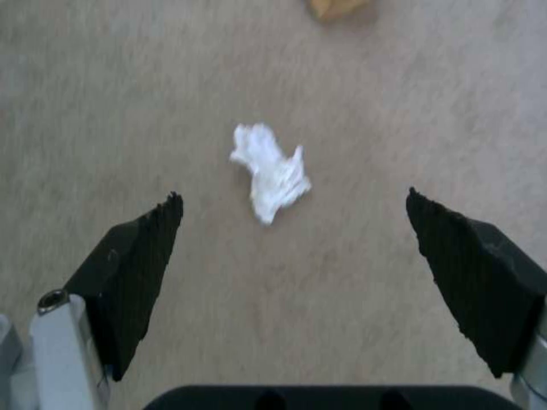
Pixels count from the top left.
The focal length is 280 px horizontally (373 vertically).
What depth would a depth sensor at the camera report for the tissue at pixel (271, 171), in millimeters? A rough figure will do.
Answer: 357 mm
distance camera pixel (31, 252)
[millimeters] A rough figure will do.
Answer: 304 mm
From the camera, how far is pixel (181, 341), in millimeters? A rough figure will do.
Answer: 304 mm
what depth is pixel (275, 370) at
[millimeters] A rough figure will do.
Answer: 311 mm
